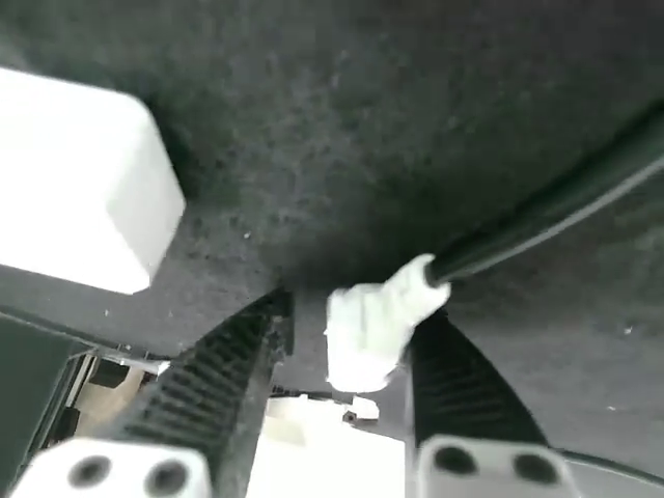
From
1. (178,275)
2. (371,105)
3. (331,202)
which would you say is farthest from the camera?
(178,275)

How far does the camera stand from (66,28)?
64mm

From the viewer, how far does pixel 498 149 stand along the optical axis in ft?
0.22

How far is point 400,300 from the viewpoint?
100 millimetres

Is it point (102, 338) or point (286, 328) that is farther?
point (102, 338)

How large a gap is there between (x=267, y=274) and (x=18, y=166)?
0.222 feet

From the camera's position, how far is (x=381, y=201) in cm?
8.5

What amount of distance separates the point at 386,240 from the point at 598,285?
0.143 ft

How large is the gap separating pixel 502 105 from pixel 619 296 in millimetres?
59

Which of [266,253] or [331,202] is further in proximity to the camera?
[266,253]

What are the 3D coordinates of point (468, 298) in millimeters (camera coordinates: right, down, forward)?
(34, 13, 112)

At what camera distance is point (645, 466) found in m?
0.25

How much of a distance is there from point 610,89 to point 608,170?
1.4cm

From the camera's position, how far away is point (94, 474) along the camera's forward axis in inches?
2.96

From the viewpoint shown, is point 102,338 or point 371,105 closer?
point 371,105

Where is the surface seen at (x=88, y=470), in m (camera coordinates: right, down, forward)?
(-0.038, 0.037, 0.076)

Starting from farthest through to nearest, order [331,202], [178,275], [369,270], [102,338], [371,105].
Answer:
[102,338] → [178,275] → [369,270] → [331,202] → [371,105]

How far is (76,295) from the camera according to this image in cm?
17.4

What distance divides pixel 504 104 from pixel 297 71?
0.03 metres

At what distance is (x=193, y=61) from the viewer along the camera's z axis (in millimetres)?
65

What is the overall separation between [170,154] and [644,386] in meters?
0.15

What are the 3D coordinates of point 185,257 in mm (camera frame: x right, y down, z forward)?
(-37, 4, 125)

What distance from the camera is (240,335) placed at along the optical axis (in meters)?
0.11
